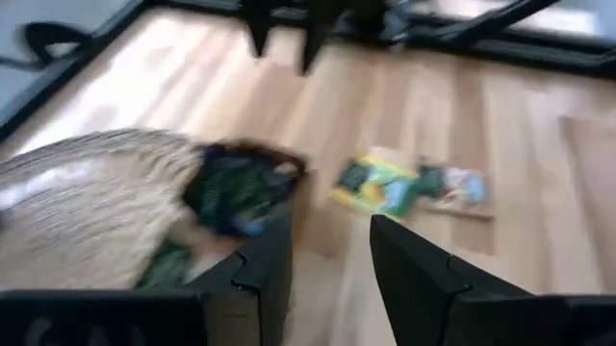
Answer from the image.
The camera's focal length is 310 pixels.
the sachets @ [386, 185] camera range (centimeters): 32
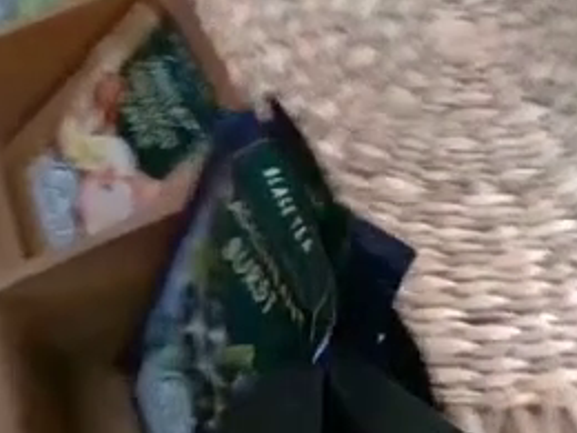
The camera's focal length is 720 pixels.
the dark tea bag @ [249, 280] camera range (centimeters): 13
